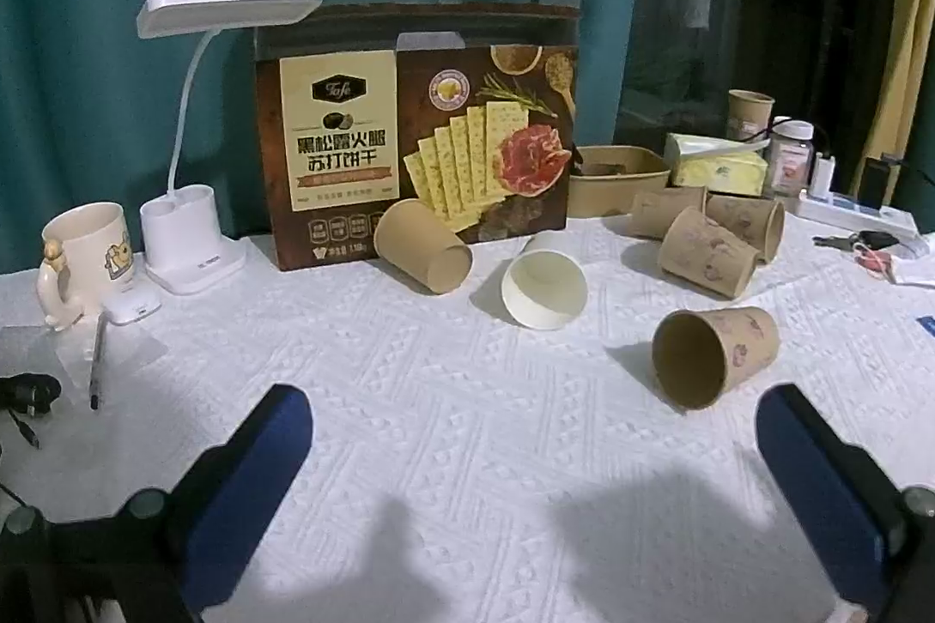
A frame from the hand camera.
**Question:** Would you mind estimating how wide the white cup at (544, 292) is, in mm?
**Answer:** Probably around 71 mm.

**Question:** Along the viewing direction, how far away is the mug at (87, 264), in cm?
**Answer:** Close to 36.1 cm.

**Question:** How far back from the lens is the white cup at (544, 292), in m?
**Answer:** Roughly 0.444 m.

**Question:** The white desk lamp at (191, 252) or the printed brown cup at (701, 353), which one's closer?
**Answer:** It's the printed brown cup.

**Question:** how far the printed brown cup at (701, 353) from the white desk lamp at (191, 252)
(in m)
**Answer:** Just about 0.485 m.

